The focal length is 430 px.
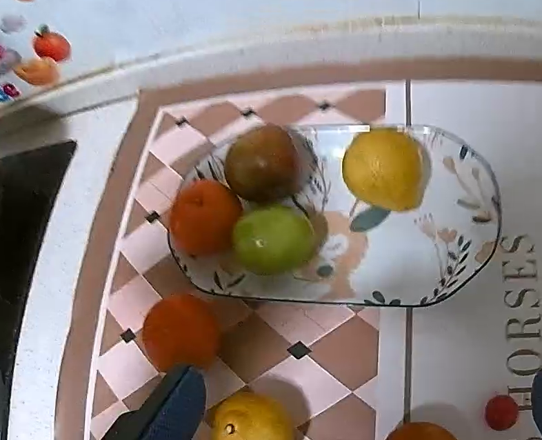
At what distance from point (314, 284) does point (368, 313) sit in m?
0.047

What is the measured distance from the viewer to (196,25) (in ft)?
1.461

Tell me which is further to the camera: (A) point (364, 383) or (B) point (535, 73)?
(B) point (535, 73)

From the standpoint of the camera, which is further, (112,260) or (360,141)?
(112,260)

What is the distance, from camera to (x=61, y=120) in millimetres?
585

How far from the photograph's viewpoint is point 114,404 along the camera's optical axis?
1.156 ft

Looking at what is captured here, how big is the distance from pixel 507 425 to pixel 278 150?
0.266 metres

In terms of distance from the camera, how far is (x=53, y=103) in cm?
56.7

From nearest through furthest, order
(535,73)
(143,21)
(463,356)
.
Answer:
(463,356), (535,73), (143,21)

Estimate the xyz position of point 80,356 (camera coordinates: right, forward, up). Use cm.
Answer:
(-20.0, 38.7, -13.1)

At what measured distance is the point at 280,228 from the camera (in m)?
0.310

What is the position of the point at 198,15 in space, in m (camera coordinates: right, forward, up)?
(-0.090, 0.432, 0.224)

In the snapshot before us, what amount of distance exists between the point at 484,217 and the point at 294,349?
0.595ft

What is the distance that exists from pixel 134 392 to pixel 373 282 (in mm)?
235

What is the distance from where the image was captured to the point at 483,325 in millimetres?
282

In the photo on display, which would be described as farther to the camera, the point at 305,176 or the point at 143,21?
the point at 143,21

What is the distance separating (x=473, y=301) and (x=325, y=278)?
117 mm

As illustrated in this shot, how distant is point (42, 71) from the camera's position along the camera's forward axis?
52.6 centimetres

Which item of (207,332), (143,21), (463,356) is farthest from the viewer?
(143,21)

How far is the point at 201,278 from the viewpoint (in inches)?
13.76

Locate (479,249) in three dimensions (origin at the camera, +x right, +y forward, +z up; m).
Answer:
(0.153, 0.288, -0.021)

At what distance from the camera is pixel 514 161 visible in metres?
0.334

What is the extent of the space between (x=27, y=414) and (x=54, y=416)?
4.9 cm
